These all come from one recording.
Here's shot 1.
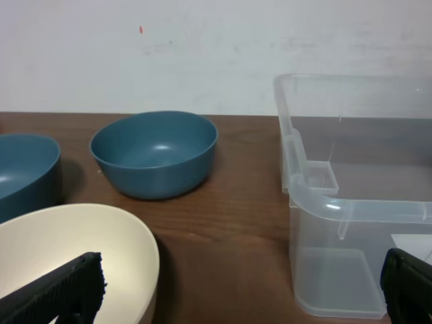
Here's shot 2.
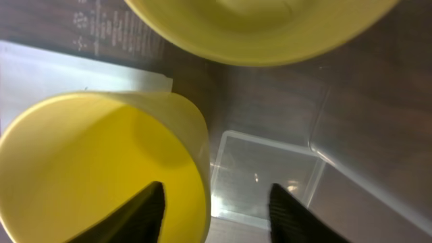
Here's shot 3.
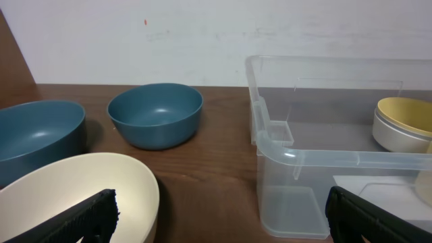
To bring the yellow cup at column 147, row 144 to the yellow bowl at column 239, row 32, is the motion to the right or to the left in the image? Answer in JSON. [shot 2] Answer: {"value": "right"}
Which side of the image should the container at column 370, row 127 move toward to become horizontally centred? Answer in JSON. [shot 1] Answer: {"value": "left"}
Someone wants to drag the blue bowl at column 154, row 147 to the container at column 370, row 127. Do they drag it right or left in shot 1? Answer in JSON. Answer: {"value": "right"}
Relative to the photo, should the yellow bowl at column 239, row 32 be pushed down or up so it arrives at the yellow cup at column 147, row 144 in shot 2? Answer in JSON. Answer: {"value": "down"}
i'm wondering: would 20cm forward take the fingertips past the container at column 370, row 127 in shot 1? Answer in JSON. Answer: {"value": false}
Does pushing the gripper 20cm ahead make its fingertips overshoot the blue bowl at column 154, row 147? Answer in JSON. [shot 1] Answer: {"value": false}
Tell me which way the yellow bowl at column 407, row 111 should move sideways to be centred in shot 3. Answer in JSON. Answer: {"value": "left"}
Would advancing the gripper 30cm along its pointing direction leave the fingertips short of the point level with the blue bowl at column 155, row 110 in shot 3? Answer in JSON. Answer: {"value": true}
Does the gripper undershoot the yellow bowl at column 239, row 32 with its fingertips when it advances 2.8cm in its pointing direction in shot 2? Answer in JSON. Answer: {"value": true}
